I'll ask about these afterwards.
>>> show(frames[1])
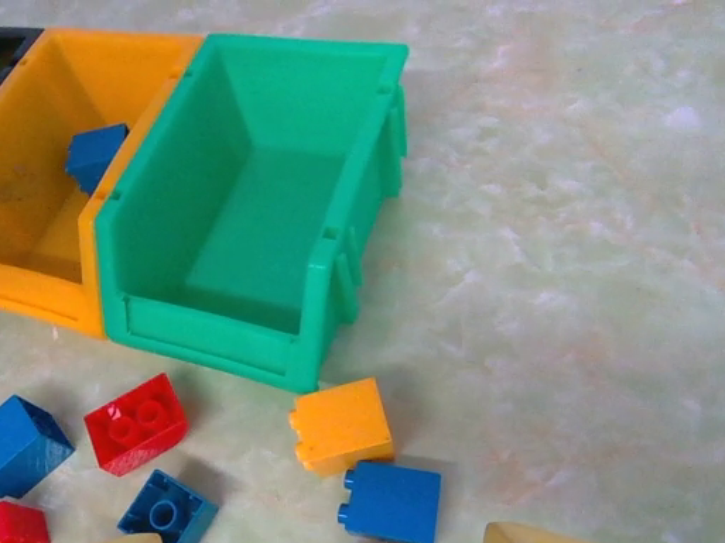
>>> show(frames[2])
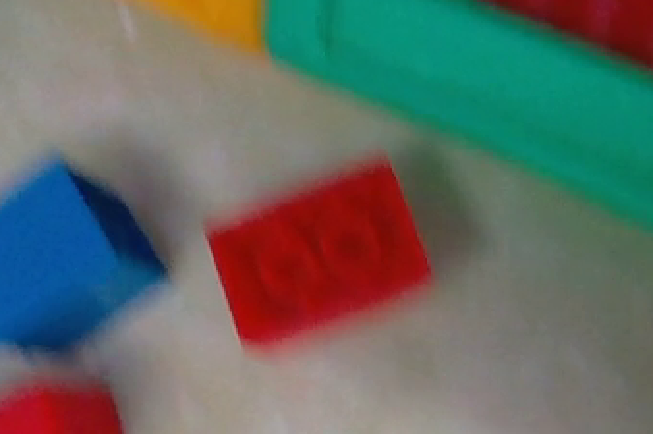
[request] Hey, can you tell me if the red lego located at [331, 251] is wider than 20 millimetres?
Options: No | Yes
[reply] Yes
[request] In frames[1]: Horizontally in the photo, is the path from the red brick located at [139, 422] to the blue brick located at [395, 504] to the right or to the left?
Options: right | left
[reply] right
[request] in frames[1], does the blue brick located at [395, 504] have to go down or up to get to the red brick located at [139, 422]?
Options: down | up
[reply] up
